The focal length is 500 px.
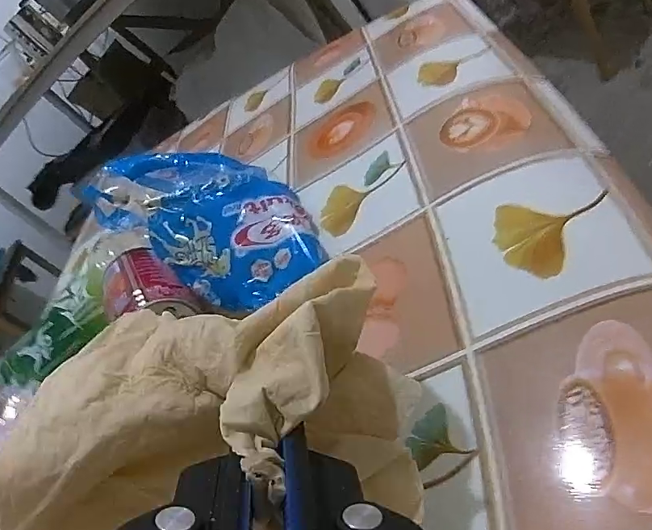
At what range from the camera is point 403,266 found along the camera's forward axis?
25.5 centimetres

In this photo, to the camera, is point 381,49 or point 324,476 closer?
point 324,476

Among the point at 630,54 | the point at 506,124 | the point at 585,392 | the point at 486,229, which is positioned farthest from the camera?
the point at 630,54

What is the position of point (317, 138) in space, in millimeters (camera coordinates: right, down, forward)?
(-6, -106, 407)

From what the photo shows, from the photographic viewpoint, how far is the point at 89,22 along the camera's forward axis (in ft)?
2.798

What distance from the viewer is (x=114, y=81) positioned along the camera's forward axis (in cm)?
172.2

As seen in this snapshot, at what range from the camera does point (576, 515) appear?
5.21 inches

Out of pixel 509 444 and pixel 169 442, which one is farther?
pixel 509 444

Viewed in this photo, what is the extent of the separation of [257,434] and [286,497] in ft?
0.070

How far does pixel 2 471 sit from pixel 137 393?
45 mm

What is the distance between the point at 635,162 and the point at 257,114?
670mm

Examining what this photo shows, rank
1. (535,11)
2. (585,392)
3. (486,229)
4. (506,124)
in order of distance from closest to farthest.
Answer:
1. (585,392)
2. (486,229)
3. (506,124)
4. (535,11)

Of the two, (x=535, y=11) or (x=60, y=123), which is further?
(x=60, y=123)

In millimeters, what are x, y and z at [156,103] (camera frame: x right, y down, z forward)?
(-497, -494, 1379)

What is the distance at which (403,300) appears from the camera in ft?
0.788

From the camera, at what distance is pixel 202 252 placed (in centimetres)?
29.5

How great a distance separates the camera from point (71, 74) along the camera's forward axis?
1659 mm

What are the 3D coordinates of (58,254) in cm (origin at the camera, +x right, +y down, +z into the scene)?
(-90.9, -4.8, 152.5)

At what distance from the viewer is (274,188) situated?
0.315m

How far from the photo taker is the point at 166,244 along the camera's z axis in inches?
11.81

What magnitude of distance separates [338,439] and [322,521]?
0.048 meters

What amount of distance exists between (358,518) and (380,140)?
30.1 cm

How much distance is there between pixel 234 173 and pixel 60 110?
1.627 m
